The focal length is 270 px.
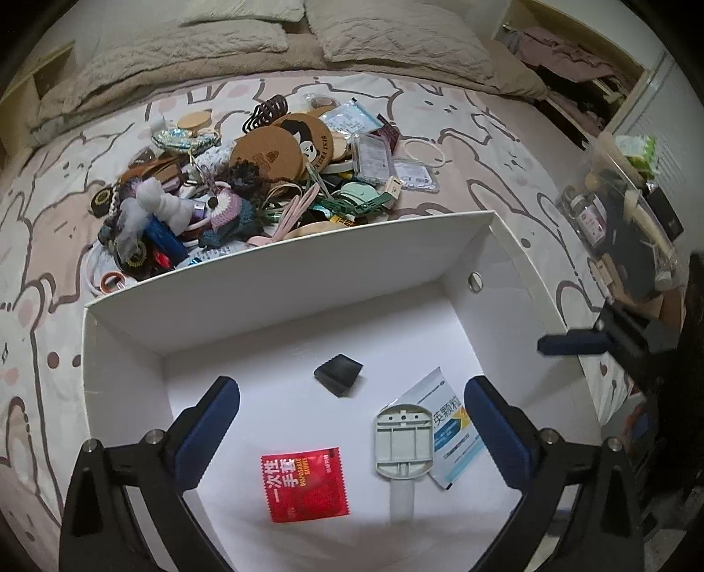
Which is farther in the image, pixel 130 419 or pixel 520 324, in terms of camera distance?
pixel 520 324

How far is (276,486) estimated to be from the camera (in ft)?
0.579

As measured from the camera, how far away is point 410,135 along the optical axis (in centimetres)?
43.9

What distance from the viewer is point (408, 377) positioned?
0.790 feet

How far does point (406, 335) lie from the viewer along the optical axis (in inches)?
10.17

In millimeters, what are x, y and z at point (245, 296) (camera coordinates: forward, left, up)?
(175, 71, 4)

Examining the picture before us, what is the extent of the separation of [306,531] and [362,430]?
0.357 ft

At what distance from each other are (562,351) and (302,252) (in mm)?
182

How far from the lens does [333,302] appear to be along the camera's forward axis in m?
0.239

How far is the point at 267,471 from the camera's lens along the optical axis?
18.2 cm

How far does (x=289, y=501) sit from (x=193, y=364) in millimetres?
145

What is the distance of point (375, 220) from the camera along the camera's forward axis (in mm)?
323

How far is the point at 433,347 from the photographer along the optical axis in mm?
258

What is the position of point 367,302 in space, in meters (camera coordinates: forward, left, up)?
(0.264, -0.018, 0.000)

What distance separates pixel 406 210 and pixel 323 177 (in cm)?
11.9

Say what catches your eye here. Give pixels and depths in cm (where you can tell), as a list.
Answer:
- blue-white sachet [452, 429]: 21.5 cm
- grey plastic holder [404, 439]: 20.0 cm
- red packet [304, 483]: 18.2 cm
- beige blanket [282, 39]
- white box [308, 273]: 18.0 cm

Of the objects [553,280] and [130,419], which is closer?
[130,419]

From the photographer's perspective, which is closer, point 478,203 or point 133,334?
point 133,334
